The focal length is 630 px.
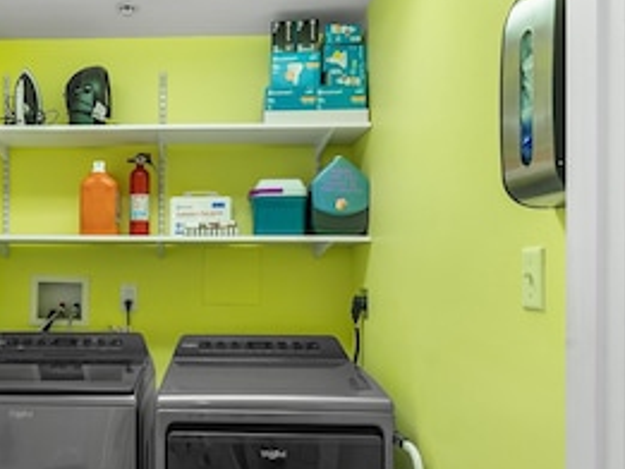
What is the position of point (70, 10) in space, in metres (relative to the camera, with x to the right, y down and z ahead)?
(-0.96, -0.88, 2.41)

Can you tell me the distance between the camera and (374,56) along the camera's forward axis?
100 inches

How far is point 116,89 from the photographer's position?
2.69 m

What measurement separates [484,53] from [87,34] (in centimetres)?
175

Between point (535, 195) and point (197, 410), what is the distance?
3.71ft

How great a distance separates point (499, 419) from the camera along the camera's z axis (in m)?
1.51

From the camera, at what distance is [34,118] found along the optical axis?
2.42 meters

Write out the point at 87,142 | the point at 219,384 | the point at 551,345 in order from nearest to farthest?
the point at 551,345
the point at 219,384
the point at 87,142

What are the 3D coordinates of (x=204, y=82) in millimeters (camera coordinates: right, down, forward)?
(-487, -655, 2754)

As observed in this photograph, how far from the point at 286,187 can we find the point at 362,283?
0.51m

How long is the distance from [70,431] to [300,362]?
1.02m

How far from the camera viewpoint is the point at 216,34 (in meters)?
2.77

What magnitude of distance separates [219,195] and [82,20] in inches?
35.9

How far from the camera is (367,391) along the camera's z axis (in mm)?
2091

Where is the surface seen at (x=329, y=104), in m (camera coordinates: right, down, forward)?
(0.03, -0.50, 2.58)

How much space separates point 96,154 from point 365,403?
1590 millimetres

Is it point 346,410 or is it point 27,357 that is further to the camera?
point 27,357

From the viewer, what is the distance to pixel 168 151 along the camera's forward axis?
273 centimetres

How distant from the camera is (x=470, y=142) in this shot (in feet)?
5.62

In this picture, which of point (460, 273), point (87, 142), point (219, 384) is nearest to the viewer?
point (460, 273)

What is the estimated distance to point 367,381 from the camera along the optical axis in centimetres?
226

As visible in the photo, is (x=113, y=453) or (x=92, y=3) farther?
(x=92, y=3)

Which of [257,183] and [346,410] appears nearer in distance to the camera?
[346,410]
